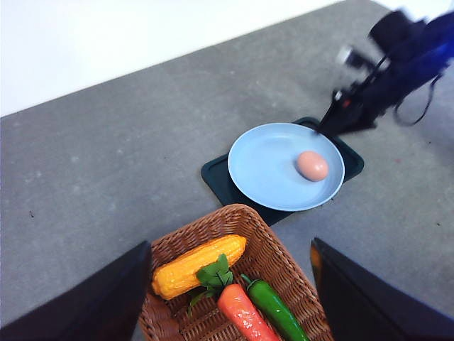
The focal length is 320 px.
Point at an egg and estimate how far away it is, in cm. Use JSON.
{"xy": [313, 166], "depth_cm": 57.2}
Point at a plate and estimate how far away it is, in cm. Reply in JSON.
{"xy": [264, 154], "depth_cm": 61.6}
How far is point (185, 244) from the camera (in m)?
0.456
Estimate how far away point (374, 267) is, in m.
0.481
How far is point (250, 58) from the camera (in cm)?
83.0
